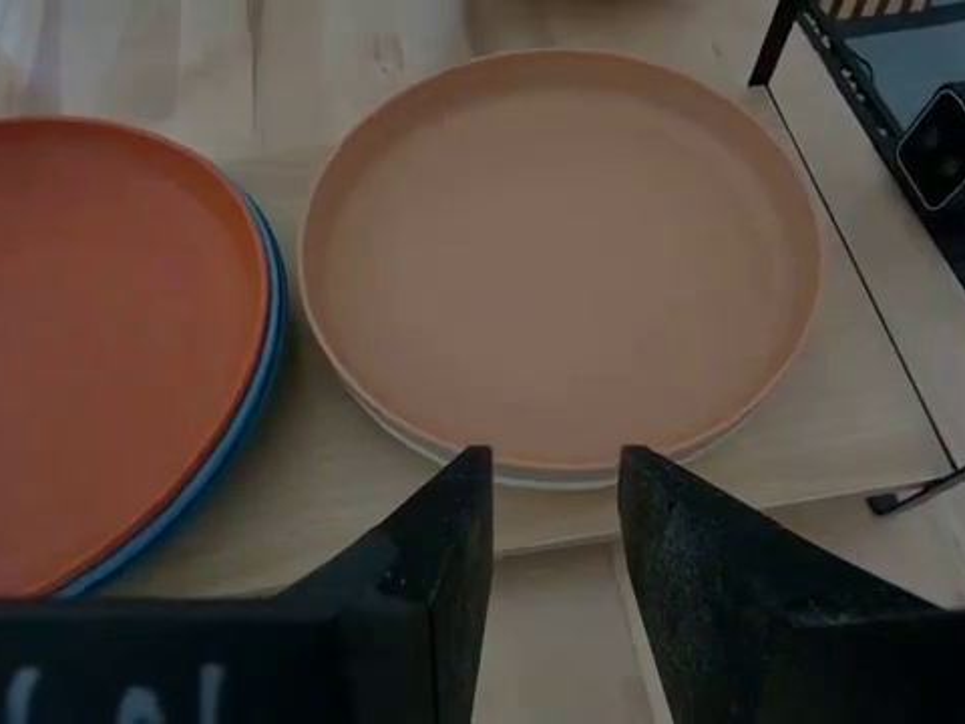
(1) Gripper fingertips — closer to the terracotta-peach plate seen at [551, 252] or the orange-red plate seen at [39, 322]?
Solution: terracotta-peach plate
